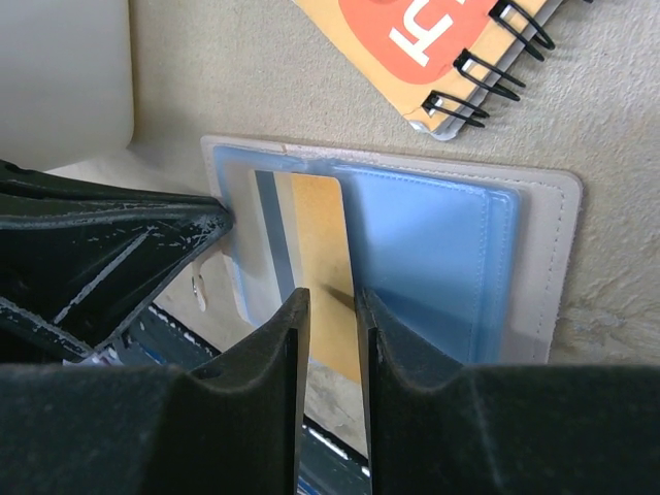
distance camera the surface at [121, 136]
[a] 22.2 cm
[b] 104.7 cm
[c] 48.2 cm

[a]

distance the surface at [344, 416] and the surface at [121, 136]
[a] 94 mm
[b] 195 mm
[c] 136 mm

[b]

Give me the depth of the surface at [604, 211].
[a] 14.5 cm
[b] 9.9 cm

[b]

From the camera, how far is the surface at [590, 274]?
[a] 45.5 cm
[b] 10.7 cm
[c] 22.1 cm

[b]

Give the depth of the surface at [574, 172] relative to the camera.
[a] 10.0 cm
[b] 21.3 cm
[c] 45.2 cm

[a]

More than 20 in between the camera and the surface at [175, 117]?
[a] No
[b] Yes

[a]

